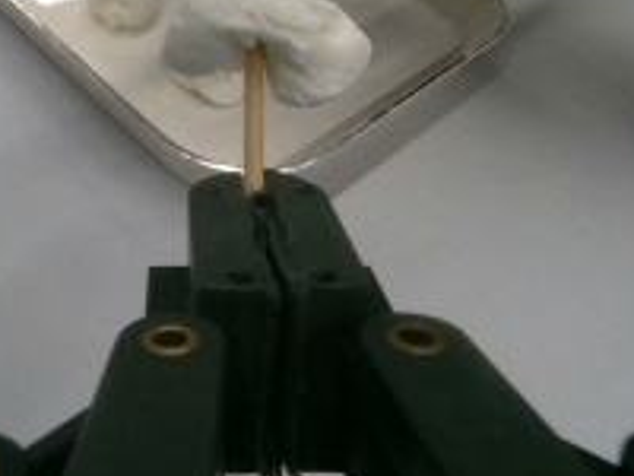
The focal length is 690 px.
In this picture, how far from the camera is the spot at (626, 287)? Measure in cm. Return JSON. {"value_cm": 21.1}
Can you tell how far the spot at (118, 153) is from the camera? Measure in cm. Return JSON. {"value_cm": 18.6}
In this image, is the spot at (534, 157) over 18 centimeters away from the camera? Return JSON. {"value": true}
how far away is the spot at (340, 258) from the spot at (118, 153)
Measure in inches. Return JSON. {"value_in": 4.7}
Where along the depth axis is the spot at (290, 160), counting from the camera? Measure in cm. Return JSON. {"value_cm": 20.1}
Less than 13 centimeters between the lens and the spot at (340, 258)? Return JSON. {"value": true}
